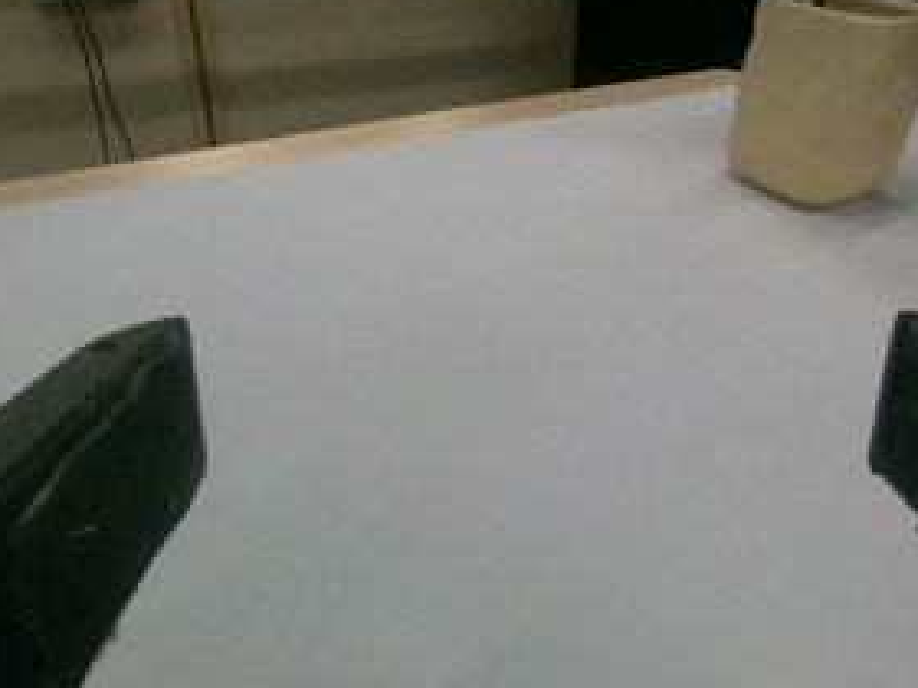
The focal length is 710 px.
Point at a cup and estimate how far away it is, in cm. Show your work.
Location: (834, 96)
Edges: (743, 74), (915, 117)
Size in pixels = √((915 - 743)² + (117 - 74)²) = 177 px
Actual size ≈ 9.7 cm
Distance from the camera = focal length × actual size / size in pixels = 710 × 9.7 / 177 = 38.9 cm
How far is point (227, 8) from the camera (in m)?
1.41
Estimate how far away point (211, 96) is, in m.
1.47
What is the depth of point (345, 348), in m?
0.29
